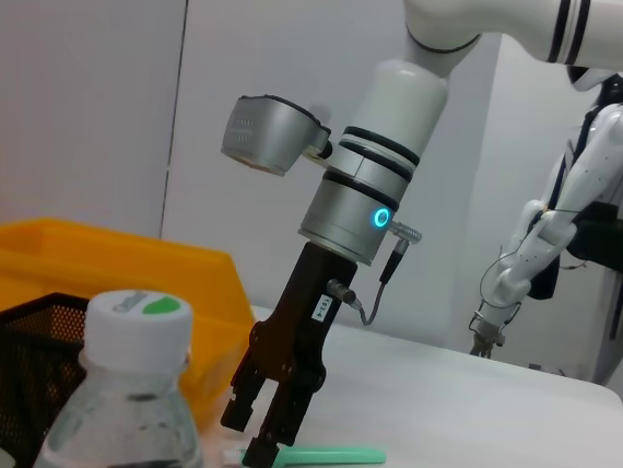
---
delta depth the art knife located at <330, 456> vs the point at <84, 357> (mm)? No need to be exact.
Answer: About 277 mm.
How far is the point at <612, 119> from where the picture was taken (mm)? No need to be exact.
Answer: About 1650 mm.
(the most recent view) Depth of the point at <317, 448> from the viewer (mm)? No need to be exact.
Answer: About 482 mm.
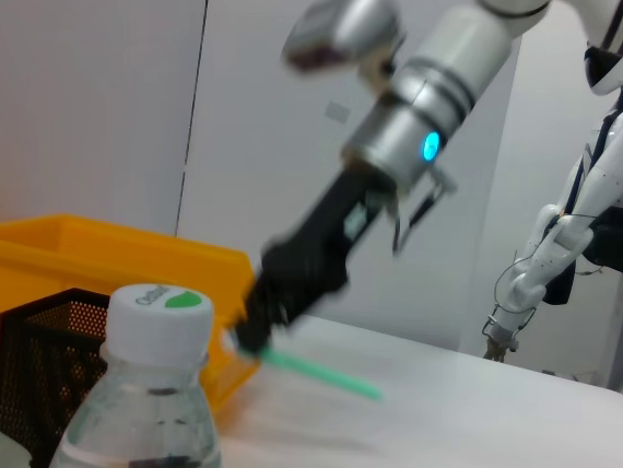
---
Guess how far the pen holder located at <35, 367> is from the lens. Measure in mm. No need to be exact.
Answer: About 365 mm.
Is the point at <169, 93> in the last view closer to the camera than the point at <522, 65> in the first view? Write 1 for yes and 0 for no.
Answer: 1
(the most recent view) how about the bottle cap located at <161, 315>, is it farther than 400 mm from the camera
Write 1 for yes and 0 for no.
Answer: 0
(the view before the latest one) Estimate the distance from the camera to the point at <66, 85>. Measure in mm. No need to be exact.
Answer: About 637 mm.
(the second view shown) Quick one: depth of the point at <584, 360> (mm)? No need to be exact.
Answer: About 2087 mm.
